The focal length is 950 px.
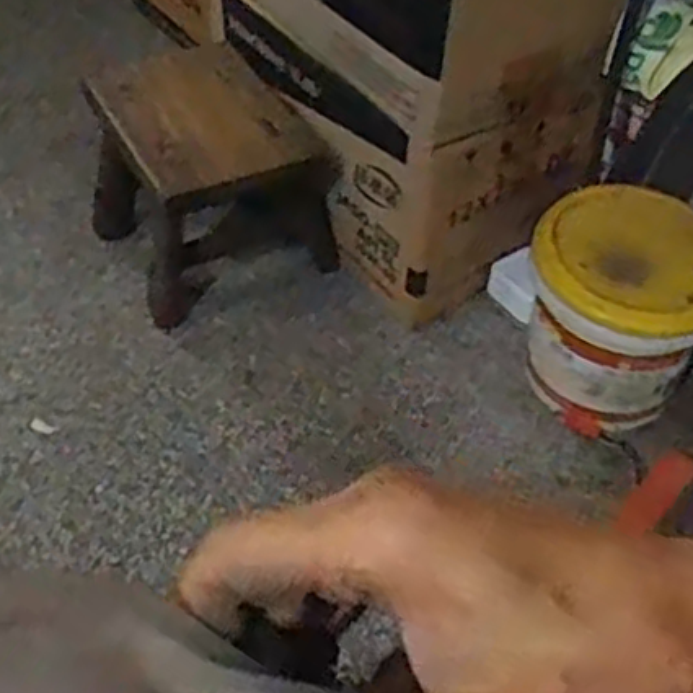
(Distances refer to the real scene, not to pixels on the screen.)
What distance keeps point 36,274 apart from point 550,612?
3.195 ft

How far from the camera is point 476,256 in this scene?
3.337 feet

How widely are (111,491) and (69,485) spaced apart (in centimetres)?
4.0

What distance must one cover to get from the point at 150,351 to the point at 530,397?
0.39 m

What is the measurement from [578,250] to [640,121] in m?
0.20

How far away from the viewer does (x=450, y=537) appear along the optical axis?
216 mm

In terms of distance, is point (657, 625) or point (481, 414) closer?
point (657, 625)

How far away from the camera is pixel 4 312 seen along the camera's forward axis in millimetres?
1040

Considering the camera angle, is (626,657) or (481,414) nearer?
(626,657)

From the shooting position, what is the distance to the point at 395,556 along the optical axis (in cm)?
21.3

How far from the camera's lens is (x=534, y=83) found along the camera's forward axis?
2.937 ft

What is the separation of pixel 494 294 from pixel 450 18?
0.34 metres

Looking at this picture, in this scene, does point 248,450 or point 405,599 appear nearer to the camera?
point 405,599

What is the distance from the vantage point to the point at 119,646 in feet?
0.70

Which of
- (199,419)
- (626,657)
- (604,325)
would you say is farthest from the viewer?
(199,419)

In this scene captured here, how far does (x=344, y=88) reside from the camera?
3.009 feet

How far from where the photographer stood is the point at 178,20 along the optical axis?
141.9cm

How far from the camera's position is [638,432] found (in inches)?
36.87

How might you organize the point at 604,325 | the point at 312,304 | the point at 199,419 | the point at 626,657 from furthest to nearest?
the point at 312,304 → the point at 199,419 → the point at 604,325 → the point at 626,657

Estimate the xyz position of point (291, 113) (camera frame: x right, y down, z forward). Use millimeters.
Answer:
(-60, -252, 1009)

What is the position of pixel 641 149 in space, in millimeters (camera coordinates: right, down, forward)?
(308, -206, 989)

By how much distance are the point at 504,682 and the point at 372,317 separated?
0.84 meters

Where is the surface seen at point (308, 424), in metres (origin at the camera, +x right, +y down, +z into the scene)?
(-0.037, 0.075, 0.950)
